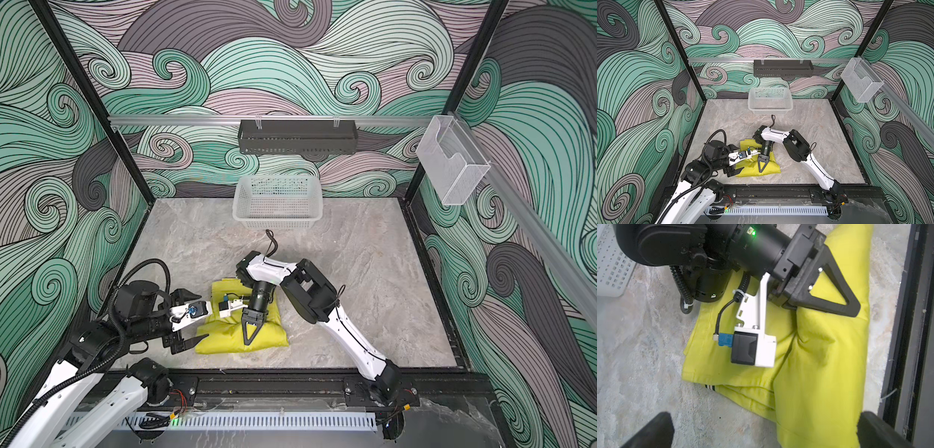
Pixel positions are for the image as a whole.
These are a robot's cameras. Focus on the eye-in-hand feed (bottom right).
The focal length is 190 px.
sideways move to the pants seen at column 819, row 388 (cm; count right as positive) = +5.4
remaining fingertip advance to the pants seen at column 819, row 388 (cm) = 7.3
